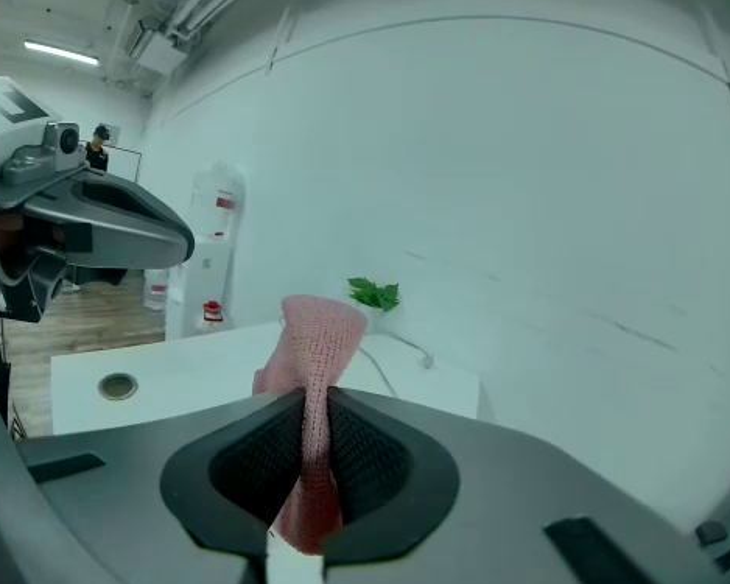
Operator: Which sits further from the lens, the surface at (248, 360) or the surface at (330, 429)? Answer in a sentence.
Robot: For the surface at (330, 429) versus the surface at (248, 360), the deeper object is the surface at (248, 360).
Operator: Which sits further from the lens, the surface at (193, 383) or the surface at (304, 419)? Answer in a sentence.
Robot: For the surface at (304, 419) versus the surface at (193, 383), the deeper object is the surface at (193, 383).
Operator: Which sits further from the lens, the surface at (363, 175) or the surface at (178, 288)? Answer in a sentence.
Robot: For the surface at (178, 288) versus the surface at (363, 175), the deeper object is the surface at (178, 288).
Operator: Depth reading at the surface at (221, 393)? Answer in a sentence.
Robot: The camera is separated from the surface at (221, 393) by 35.5 centimetres.
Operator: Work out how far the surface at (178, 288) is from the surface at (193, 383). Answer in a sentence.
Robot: Measured in 3D, the distance from the surface at (178, 288) to the surface at (193, 383) is 118.7 centimetres.
